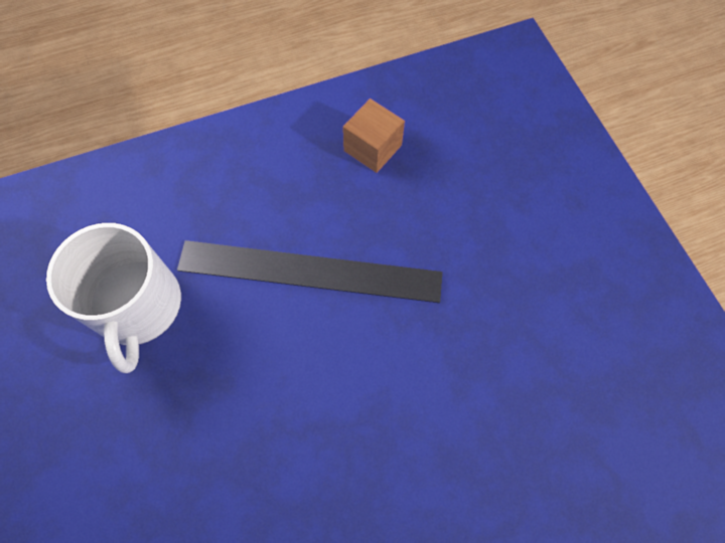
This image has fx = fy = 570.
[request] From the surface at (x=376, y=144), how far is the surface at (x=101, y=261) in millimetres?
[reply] 285
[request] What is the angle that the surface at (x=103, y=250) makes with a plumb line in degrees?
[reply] 0
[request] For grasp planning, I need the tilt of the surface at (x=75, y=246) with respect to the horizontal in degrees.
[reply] 90
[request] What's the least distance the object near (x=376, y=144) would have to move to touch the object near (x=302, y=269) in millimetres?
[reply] 104
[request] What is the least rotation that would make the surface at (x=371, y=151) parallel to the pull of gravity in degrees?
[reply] 1
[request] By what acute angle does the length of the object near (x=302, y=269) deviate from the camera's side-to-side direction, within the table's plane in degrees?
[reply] 7
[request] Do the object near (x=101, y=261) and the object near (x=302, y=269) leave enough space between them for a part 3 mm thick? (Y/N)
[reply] Y
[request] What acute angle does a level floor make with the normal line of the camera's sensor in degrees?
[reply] 68
